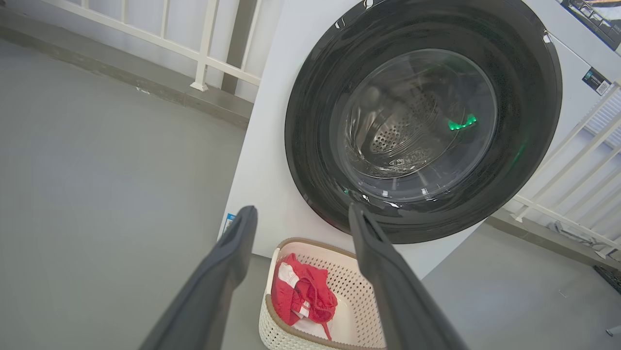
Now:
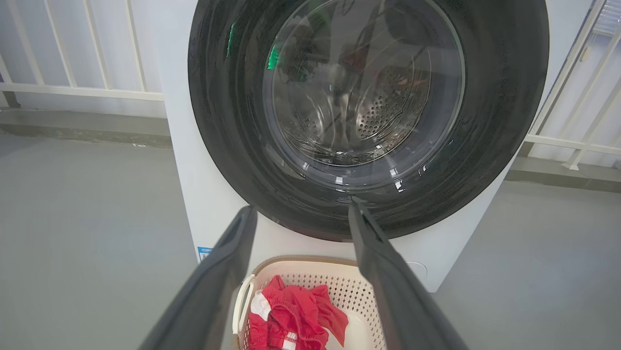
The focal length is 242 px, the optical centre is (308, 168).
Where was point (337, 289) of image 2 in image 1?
[334, 275]
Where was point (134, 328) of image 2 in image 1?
[150, 275]
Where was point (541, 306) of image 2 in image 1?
[474, 319]
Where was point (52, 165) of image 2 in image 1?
[47, 86]
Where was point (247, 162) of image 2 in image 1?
[313, 157]
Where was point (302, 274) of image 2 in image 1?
[311, 257]
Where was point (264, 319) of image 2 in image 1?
[291, 286]
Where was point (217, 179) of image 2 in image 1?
[275, 161]
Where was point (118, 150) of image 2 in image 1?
[120, 90]
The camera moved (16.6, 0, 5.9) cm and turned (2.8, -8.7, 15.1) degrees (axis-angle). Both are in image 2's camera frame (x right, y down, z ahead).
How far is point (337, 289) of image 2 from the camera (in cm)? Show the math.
Same point in image 1: (334, 275)
Lens distortion: small
Corrected for the turn = (334, 275) rotated by (-2.8, 8.7, -15.1) degrees = (403, 278)
Disparity in x = 403 - 337 = 66 px
Pixels from centre = 403 - 308 = 95 px
Depth = (focal length * move right - pixels from centre * move ahead) / disparity = (242 * 16.6 - 95 * 5.9) / 66 = (4017.2 - 560.5) / 66 = 3456.7 / 66 = 52.4 cm
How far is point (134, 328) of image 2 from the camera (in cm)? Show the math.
Same point in image 1: (150, 275)
Lens distortion: too large to triangulate
Estimated depth: about 46.2 cm
